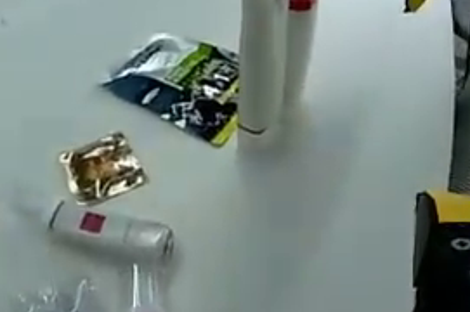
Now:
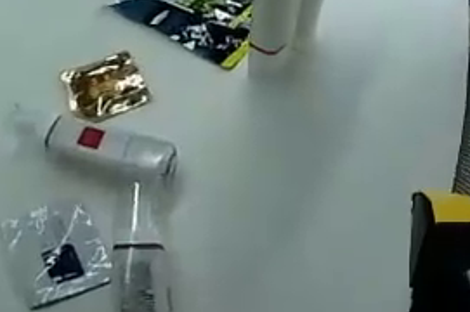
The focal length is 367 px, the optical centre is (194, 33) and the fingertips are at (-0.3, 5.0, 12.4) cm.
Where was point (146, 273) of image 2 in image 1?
out of view
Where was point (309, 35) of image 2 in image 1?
[296, 101]
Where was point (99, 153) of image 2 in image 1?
[101, 237]
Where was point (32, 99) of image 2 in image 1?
[31, 175]
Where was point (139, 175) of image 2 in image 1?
[139, 256]
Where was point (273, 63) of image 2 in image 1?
[260, 139]
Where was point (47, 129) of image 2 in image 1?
[51, 214]
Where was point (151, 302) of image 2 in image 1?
out of view
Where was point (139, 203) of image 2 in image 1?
[140, 282]
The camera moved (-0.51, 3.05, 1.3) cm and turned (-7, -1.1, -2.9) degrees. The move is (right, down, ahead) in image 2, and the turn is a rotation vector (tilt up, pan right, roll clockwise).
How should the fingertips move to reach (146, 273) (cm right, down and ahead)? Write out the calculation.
Match in image 1: out of view, so can't triangulate
Depth ~ 15.4 cm
Right of the camera ~ -2.4 cm
Down from the camera ~ 12.0 cm
Offset = (right, down, depth) - fingertips = (-2.4, 12.0, 15.4) - (-0.3, 5.0, 12.4) = (-2.1, 7.0, 3.0) cm
Between the fingers? no
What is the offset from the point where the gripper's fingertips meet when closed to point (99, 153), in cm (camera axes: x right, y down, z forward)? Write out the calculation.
Match in image 1: (101, 237)
Lens distortion: too large to triangulate
Depth ~ 21.3 cm
Right of the camera ~ -5.9 cm
Down from the camera ~ 7.4 cm
Offset = (right, down, depth) - fingertips = (-5.9, 7.4, 21.3) - (-0.3, 5.0, 12.4) = (-5.6, 2.4, 8.9) cm
Between the fingers? no
